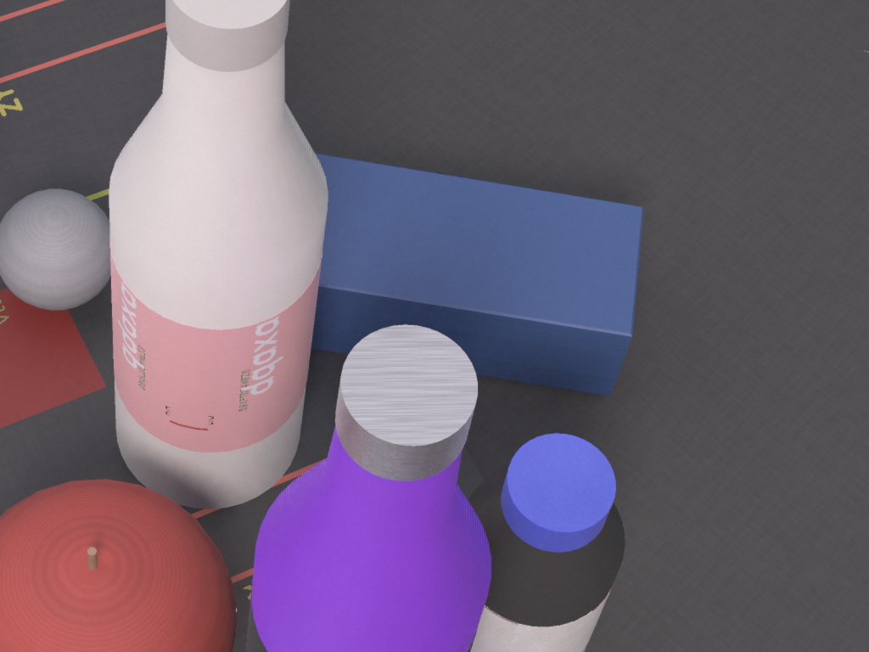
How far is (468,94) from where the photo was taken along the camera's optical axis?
82.5 centimetres

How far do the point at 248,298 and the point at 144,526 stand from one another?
0.250 feet

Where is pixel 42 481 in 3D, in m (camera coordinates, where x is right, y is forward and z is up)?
(-0.125, 0.727, -0.050)

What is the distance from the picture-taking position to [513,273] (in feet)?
2.415

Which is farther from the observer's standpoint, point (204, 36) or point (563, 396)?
point (563, 396)

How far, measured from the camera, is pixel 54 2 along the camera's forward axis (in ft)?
2.700

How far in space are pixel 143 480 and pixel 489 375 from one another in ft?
0.397

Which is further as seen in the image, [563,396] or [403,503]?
[563,396]

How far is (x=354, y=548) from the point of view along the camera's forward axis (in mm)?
534

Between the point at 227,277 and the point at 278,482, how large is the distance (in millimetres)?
143

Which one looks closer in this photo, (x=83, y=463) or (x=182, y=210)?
(x=182, y=210)

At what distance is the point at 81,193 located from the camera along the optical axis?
78.3 cm

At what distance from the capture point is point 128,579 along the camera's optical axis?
2.077ft

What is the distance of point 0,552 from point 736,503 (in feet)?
0.816

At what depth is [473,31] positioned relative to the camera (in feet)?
2.755

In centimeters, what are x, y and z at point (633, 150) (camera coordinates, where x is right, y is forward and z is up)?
(7.2, 82.0, 6.3)

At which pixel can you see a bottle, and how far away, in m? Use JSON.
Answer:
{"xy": [215, 261], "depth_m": 0.605}

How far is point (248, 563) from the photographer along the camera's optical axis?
0.721 m
